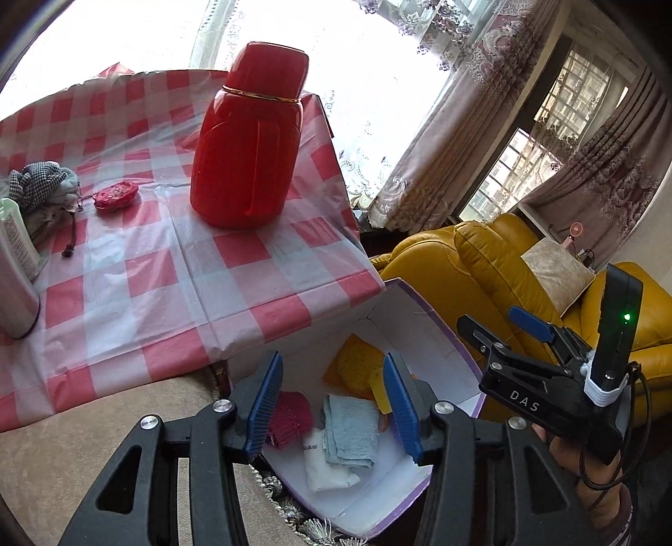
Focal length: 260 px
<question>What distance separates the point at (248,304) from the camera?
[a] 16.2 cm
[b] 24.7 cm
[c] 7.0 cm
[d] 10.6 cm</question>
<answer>b</answer>
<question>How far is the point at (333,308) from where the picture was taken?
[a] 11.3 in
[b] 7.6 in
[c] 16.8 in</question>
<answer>a</answer>
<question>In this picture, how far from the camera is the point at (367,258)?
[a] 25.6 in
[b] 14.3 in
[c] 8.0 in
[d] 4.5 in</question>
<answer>b</answer>
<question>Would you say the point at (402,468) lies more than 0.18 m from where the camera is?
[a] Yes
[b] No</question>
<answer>a</answer>
